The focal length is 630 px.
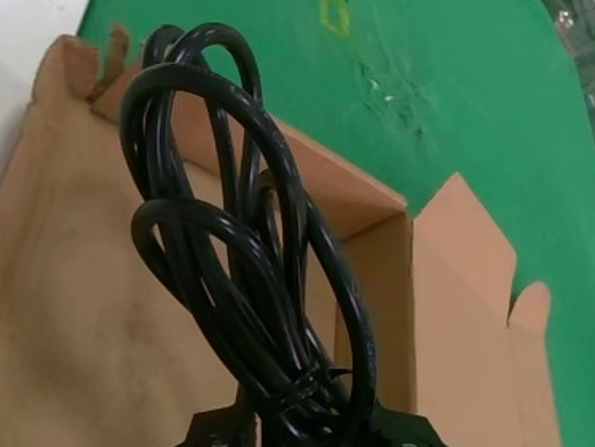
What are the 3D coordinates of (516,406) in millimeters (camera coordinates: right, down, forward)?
(149, 124, 443)

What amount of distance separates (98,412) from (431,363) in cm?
16.5

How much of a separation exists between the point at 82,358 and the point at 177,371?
46 millimetres

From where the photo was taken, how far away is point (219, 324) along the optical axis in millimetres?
138

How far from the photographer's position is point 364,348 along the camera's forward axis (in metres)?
0.140

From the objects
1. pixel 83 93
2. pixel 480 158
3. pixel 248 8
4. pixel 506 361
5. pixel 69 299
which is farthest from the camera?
pixel 480 158

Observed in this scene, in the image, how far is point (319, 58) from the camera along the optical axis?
448mm

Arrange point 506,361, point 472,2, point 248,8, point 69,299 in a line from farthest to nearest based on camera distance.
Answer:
point 472,2
point 506,361
point 248,8
point 69,299

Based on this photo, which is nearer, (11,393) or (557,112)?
(11,393)

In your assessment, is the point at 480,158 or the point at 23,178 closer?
the point at 23,178

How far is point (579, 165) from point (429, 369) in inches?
18.11

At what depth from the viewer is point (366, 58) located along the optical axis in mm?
489

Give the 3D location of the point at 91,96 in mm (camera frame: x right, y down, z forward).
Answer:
(-96, -59, 284)

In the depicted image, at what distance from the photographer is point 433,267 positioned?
35.8 centimetres

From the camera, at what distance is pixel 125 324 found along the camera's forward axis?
27.2 cm

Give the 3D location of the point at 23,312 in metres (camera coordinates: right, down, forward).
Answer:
(-0.108, 0.035, 0.243)

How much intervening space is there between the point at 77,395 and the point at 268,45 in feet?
0.850

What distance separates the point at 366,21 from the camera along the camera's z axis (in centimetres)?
51.0

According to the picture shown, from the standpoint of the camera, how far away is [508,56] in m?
0.678

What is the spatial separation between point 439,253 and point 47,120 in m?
0.228

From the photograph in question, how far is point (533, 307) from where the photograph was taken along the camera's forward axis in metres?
0.506

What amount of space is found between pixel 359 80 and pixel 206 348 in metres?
0.257

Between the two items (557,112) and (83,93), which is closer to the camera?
(83,93)
